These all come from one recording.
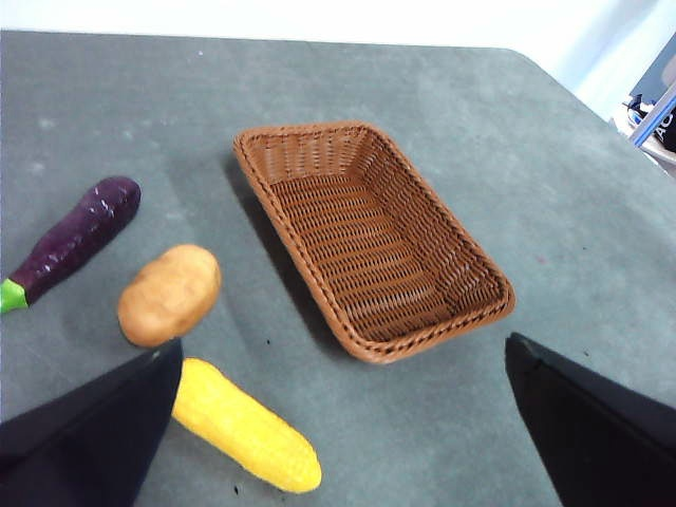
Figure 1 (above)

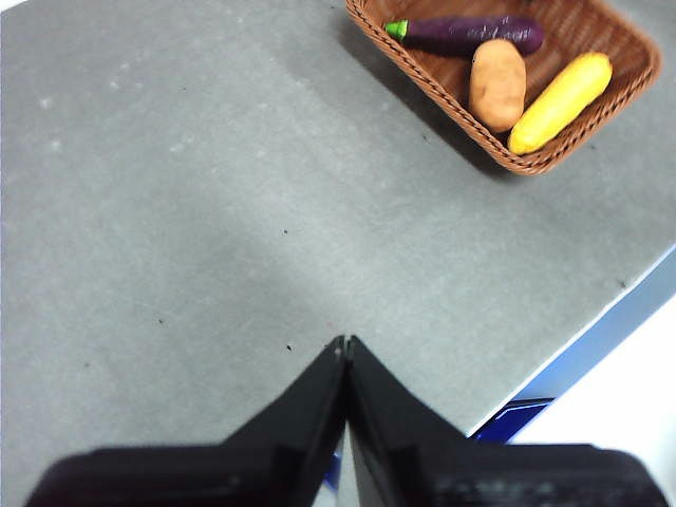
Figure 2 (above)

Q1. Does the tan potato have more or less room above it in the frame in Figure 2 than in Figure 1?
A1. less

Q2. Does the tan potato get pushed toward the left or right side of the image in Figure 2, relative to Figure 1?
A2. right

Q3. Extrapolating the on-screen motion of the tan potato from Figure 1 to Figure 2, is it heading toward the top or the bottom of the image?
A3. the top

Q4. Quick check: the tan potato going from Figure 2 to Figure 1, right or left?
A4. left

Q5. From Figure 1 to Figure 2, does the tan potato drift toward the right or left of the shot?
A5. right

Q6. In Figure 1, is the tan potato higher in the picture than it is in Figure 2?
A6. no

